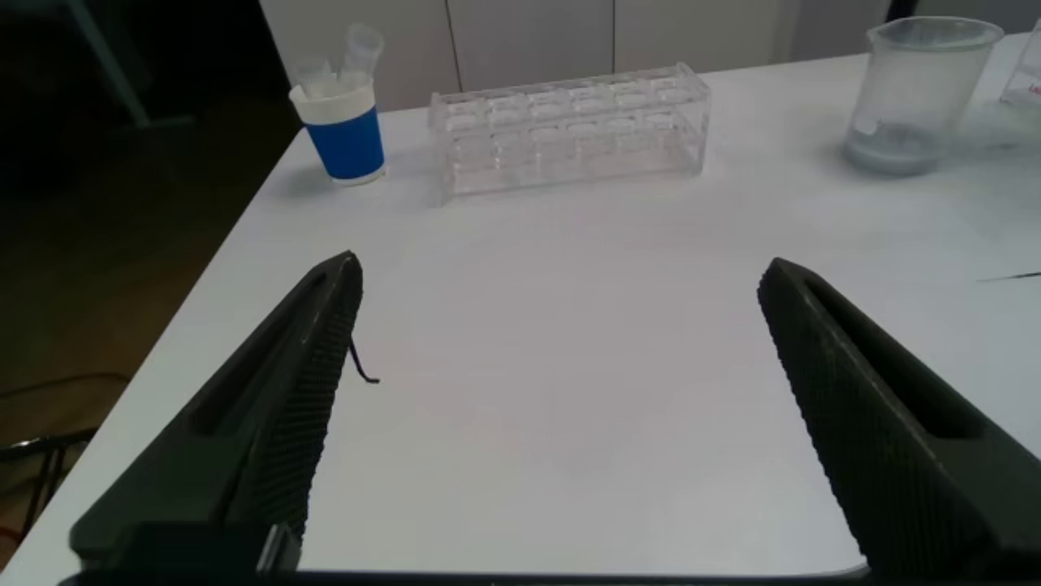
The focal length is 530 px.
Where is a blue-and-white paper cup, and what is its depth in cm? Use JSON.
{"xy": [337, 116], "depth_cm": 47.7}
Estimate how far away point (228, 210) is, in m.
2.148
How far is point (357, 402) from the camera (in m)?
0.317
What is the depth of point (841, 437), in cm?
8.8
